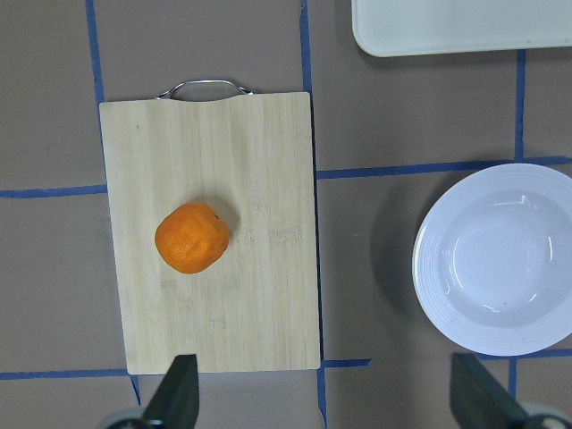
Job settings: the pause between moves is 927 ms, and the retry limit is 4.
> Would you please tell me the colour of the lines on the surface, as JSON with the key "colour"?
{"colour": "blue"}
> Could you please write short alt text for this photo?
Overhead view of a gripper above a surface with a cutting board, a round item and a plate.
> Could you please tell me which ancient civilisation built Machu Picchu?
Machu Picchu was built by the Inca in the fifteenth century.
> What's the distance from my viewpoint to the surface at column 396, row 402? I need it in mm.
It's about 531 millimeters away.
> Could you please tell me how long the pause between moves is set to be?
The pause between moves is set to 927 ms.
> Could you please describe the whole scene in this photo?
The view looks down on a grey-brown surface marked with blue lines. A light wooden board with a metal handle holds a round orange object, with a white plate to its right and part of a white tray-like item at the top. Two dark gripper fingers show at the bottom edge.
